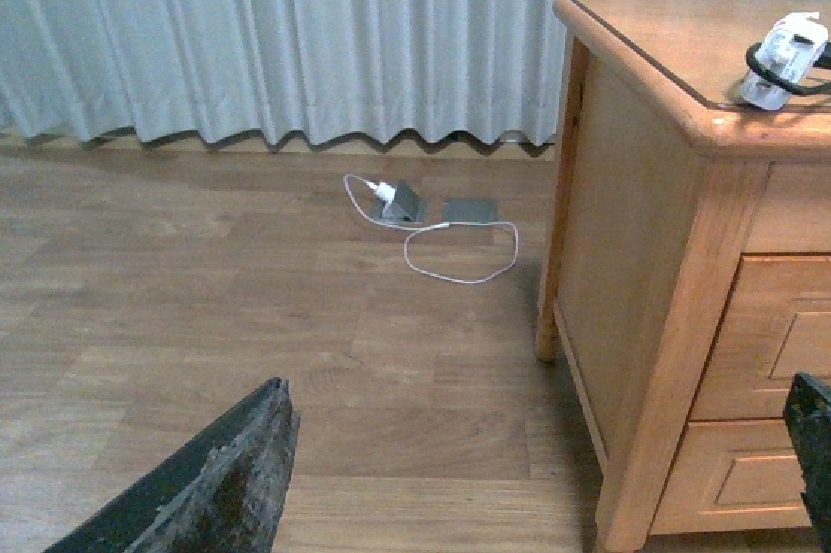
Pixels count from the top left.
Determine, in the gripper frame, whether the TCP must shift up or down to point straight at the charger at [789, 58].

up

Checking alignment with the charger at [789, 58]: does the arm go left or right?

right

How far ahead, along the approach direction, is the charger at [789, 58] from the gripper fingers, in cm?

22.1

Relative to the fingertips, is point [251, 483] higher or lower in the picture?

lower

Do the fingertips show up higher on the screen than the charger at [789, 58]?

no

